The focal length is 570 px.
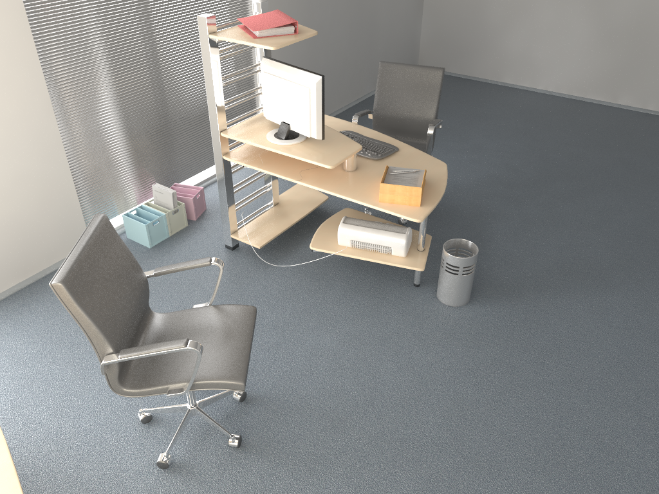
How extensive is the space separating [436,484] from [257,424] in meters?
0.89

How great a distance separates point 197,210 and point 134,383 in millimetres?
2188

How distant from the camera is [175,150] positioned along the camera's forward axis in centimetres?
452

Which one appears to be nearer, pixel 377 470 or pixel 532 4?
pixel 377 470

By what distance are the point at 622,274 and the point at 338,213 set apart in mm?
1940

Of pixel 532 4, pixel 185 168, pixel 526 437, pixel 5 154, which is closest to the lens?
pixel 526 437

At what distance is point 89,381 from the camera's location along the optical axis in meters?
3.01

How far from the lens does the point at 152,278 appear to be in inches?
148

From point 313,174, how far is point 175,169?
1.66 m

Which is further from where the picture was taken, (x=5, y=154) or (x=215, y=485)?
(x=5, y=154)

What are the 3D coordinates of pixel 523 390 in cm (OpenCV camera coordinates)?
(101, 75, 297)

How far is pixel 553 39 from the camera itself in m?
6.46

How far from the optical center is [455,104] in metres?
6.44

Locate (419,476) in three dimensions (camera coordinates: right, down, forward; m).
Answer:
(0.40, 1.03, 2.55)

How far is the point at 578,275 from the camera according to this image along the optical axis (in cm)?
379

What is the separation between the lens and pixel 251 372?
121 inches

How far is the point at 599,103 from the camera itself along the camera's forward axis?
647 cm

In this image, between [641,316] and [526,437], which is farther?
[641,316]

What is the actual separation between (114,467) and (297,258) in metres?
1.81

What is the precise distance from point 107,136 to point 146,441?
2.20 m

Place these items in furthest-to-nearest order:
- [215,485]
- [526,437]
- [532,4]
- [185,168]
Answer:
[532,4]
[185,168]
[526,437]
[215,485]

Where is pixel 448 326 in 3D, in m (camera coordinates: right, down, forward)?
(0.70, 0.47, 3.37)

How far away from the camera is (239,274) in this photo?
3.80m
